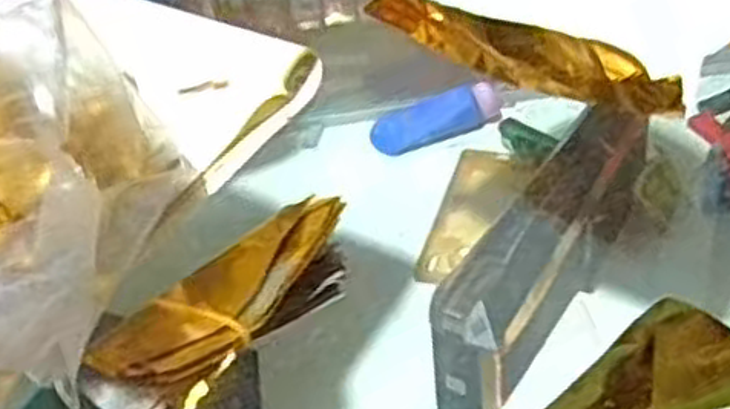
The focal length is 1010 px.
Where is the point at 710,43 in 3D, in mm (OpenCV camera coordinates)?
(184, -86, 520)

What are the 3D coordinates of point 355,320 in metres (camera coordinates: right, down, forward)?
(-0.006, 0.082, 0.734)

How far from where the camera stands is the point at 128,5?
23.45 inches

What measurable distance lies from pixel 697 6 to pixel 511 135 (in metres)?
0.337

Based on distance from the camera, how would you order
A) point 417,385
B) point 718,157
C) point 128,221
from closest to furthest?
point 128,221 < point 417,385 < point 718,157

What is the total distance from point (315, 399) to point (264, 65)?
0.251 meters

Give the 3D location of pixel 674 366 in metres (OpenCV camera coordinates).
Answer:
(0.109, 0.057, 0.351)

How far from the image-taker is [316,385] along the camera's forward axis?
2.288ft

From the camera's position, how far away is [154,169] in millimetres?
455

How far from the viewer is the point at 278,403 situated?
0.687m

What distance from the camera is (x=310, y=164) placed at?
0.894m

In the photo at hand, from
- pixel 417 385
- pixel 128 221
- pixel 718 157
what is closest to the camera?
pixel 128 221

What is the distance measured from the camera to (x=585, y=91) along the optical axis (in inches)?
19.50

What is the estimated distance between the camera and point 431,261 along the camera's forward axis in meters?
0.768

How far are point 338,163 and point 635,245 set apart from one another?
0.281 m

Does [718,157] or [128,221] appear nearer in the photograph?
[128,221]

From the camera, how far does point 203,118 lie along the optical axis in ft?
1.720

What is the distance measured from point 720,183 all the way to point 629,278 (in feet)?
0.446

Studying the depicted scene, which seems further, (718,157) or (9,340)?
(718,157)

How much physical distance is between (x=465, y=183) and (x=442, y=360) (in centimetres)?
22.7

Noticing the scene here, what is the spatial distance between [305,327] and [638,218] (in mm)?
260

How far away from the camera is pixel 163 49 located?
56.9cm
